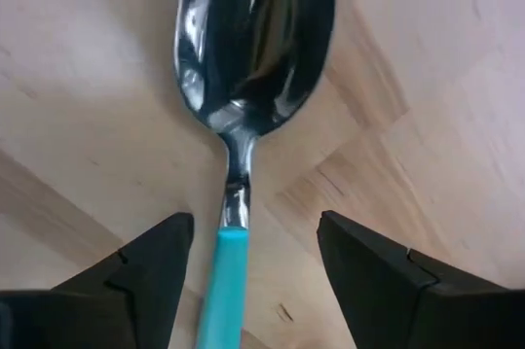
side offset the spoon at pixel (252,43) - 0.2 inches left
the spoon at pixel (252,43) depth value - 3.0 inches
